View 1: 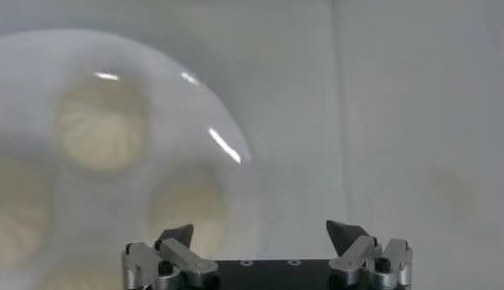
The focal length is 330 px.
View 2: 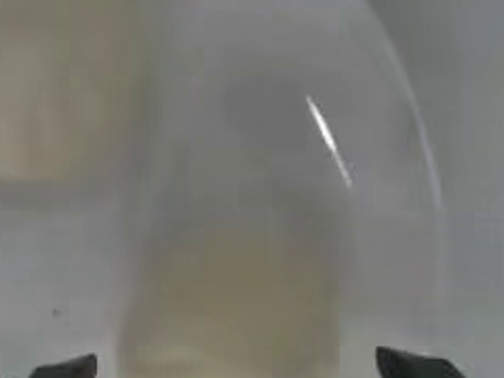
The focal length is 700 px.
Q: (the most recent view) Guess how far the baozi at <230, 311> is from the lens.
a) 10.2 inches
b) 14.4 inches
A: a
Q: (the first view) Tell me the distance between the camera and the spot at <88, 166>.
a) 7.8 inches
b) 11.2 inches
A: b
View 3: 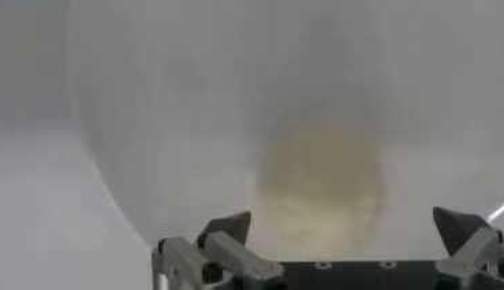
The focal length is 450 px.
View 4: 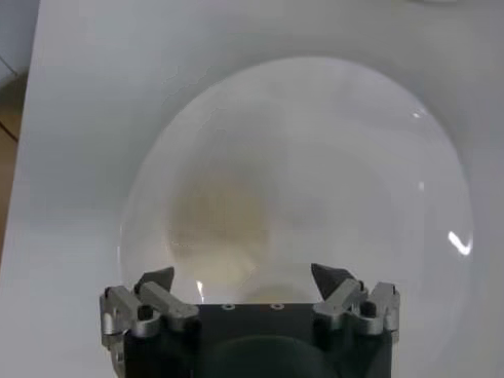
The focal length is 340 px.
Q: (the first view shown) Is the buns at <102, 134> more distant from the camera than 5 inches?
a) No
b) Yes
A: b
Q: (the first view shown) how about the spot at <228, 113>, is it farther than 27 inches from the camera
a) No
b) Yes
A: a
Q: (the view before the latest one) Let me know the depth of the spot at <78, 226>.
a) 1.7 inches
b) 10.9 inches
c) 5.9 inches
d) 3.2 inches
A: b
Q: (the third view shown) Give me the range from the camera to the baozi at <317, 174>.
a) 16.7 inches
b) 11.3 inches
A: b
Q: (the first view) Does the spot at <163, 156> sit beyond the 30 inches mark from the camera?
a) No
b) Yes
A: a
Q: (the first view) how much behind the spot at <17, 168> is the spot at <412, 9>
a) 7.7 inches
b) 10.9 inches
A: a
